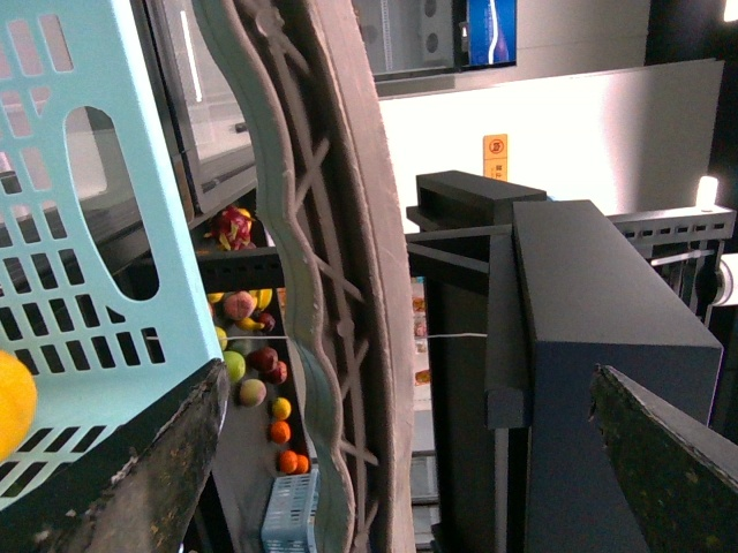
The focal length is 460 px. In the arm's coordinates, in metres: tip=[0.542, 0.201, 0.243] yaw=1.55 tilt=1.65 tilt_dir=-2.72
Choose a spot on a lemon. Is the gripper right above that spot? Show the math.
Lemon: pixel (19, 396)
Going straight down, the gripper lands at: (363, 384)
Gap right in the image ≈ 0.019 m, after correcting for the viewing angle (in raw pixels, the point is left of the landing spot)
Gap up in the image ≈ 0.143 m, after correcting for the viewing angle (in raw pixels, the point is below the landing spot)
Image right, in the arm's axes = (cos(yaw), sin(yaw)) = (cos(1.55), sin(1.55)) = (0.021, 1.000)
Image up, in the arm's axes = (-sin(yaw), cos(yaw)) = (-1.000, 0.021)
Move = gap right · image right + gap up · image up = 0.019 · (0.021, 1.000) + 0.143 · (-1.000, 0.021) = (-0.143, 0.022) m
Target = tip + move = (0.542, 0.201) + (-0.143, 0.022) = (0.399, 0.223) m
Distance to move = √((-0.143)² + 0.022²) = 0.145 m
Lined up (within 0.02 m)? 0.145 ≥ 0.02, so no
